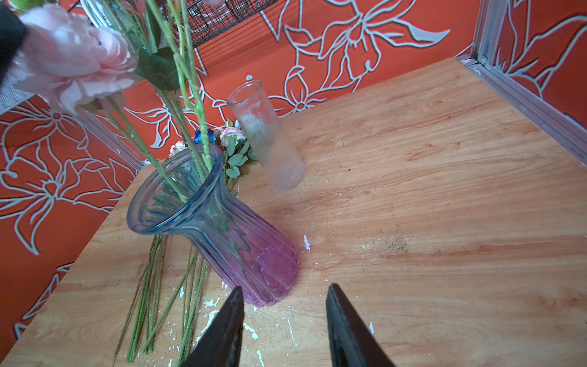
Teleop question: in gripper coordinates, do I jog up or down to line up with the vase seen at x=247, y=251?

Down

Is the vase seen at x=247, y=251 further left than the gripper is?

Yes

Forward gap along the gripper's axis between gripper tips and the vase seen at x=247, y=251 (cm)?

About 11.8 centimetres

